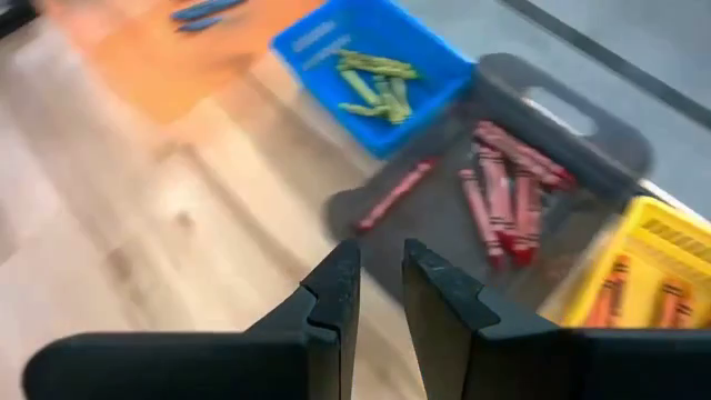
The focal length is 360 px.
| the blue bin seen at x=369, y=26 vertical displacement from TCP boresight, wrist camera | 9.0cm up |
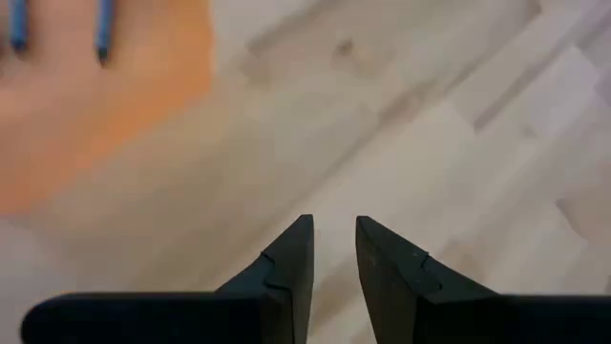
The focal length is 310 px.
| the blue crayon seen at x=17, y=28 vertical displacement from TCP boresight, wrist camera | 7.8cm up |
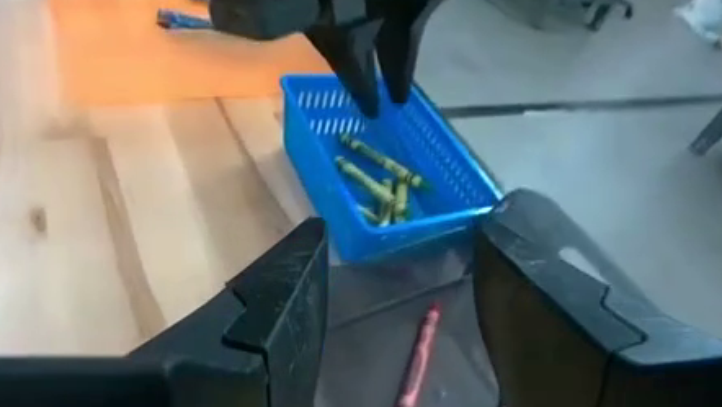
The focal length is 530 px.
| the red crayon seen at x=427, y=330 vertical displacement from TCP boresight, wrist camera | 15.8cm down |
